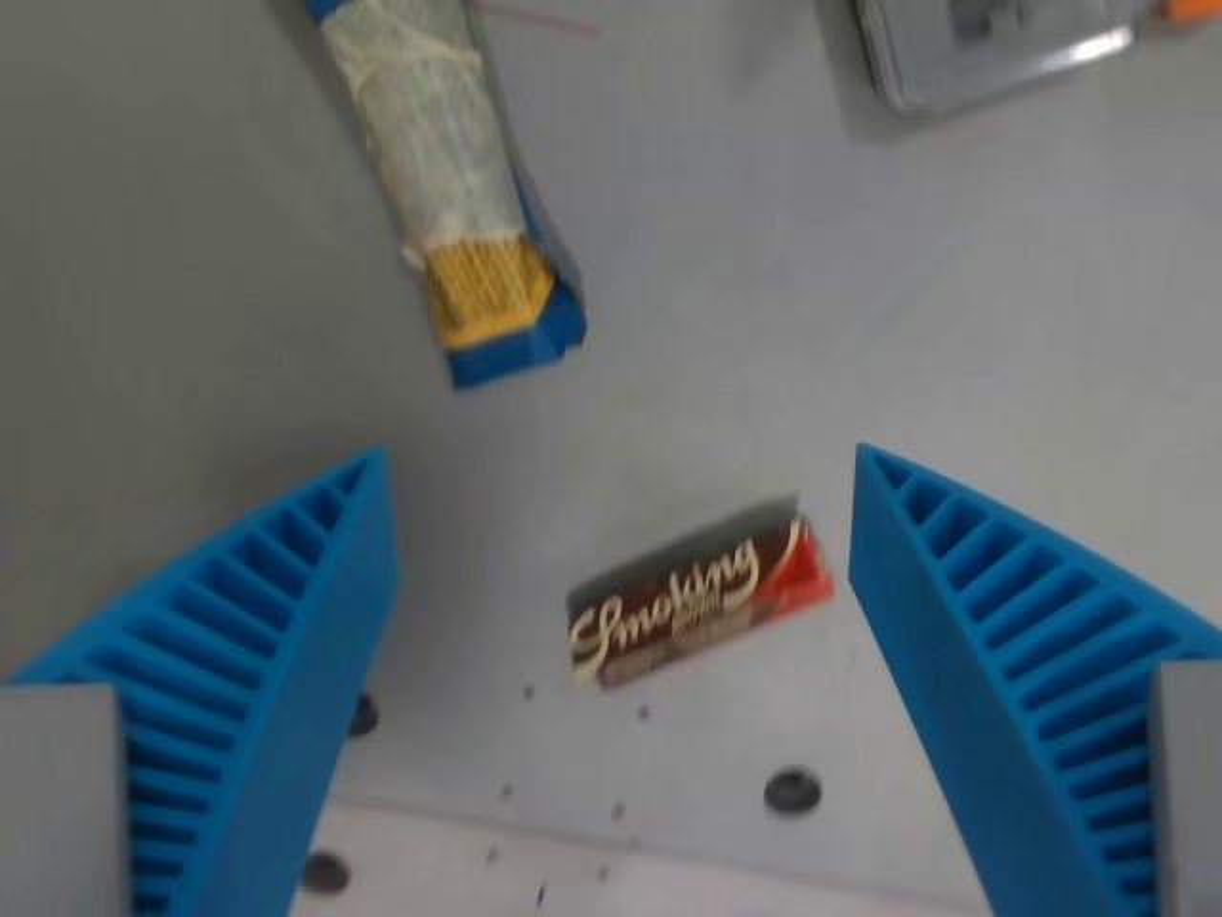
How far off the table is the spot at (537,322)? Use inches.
roughly 1.0 inches

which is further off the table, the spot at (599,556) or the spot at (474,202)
the spot at (474,202)

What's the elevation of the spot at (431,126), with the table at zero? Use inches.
roughly 1.2 inches

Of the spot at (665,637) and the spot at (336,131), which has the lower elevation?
the spot at (336,131)

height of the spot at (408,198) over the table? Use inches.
roughly 1.0 inches

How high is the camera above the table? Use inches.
roughly 11.9 inches

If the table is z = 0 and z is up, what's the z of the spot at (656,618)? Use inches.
roughly 0.6 inches

